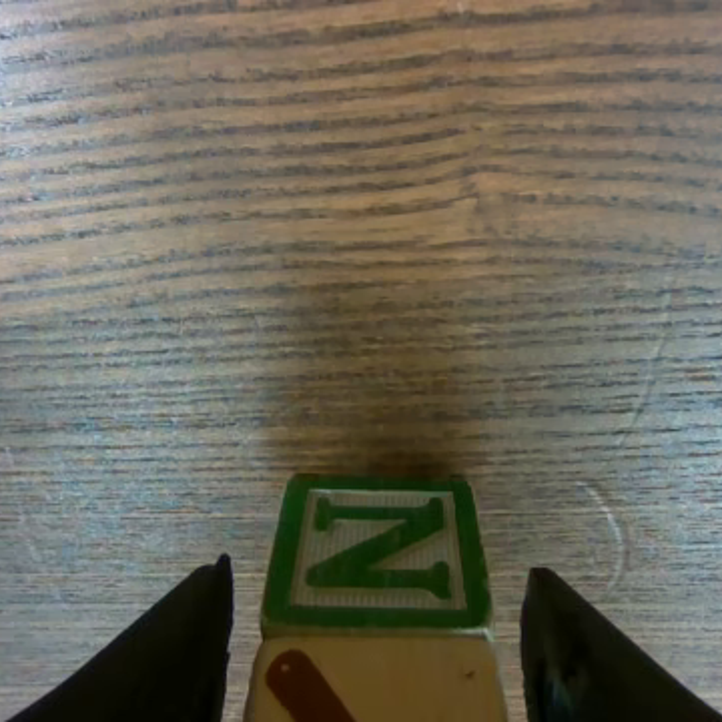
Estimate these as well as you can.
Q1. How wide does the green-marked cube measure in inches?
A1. roughly 1.1 in

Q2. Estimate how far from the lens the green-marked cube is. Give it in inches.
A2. I'd estimate 3.3 in.

